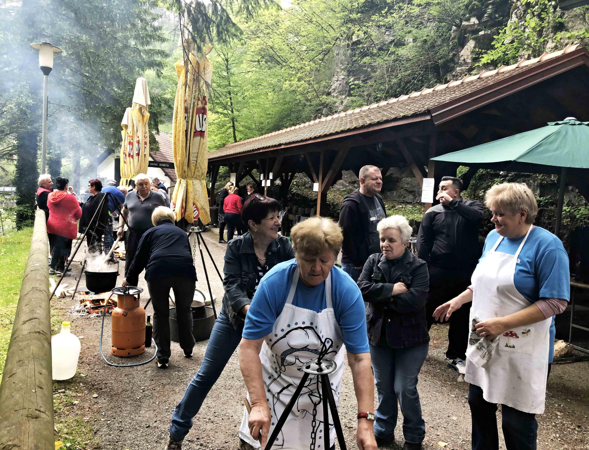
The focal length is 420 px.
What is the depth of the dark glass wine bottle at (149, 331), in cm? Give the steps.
Opposite edges: (149, 315), (147, 347)
Actual span ≈ 38.3 cm
Span in the image = sqrt((149 - 147)^2 + (347 - 315)^2) = 32 px
Depth = focal length * actual span / span in the image = 420 * 38.3 / 32 = 502.7 cm
